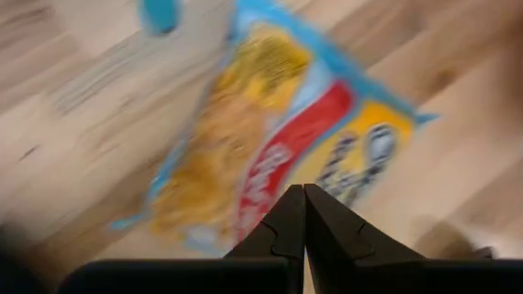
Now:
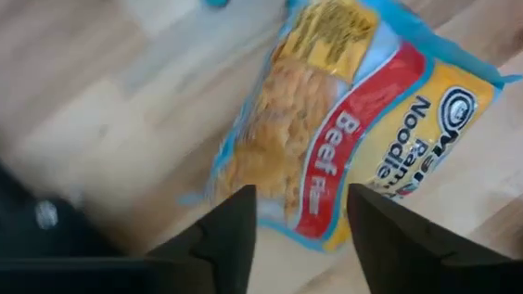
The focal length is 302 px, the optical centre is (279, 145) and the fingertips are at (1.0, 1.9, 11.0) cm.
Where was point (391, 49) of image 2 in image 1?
[323, 86]
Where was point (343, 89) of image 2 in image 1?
[276, 122]
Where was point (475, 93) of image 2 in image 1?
[399, 129]
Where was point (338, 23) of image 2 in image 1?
[273, 60]
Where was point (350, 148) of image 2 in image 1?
[281, 177]
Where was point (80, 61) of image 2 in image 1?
[6, 77]
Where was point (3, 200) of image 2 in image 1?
out of view
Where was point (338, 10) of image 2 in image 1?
[274, 48]
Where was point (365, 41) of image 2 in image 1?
[299, 78]
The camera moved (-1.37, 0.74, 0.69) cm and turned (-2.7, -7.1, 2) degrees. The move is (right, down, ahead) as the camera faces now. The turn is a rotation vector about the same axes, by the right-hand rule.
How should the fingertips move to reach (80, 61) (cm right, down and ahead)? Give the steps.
Match in image 1: (6, 77)
Lens distortion: small
Corrected for the turn = (6, 77) rotated by (2.7, 7.1, -2) degrees = (63, 77)
Disparity in x = 63 - 80 = -17 px
Pixels from centre = 63 - 279 = -216 px
Depth = (focal length · move right - pixels from centre · move ahead) / disparity = (302 · (-1.37) - (-216) · 0.69) / (-17) = (-413.74 - (-149.04)) / (-17) = -264.7 / (-17) = 15.6 cm
Right of the camera = (x - centre x) · depth / focal length = (80 - 279) · 15.6 / 302 = -10.3 cm
Down from the camera = (y - centre y) · depth / focal length = (61 - 145) · 15.6 / 302 = -4.3 cm
From the fingertips = (right, down, depth) - fingertips = (-10.3, -4.3, 15.6) - (1.0, 1.9, 11.0) = (-11.3, -6.2, 4.6) cm
Would the fingertips close on that exact spot? no
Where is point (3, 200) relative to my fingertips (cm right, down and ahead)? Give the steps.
Match in image 1: out of view, so can't triangulate
Estimated depth ≈ 14.9 cm
Right of the camera ≈ -13.8 cm
Down from the camera ≈ 2.8 cm
From the fingertips = (right, down, depth) - fingertips = (-13.8, 2.8, 14.9) - (1.0, 1.9, 11.0) = (-14.8, 0.9, 3.9) cm
Would the fingertips close on that exact spot? no
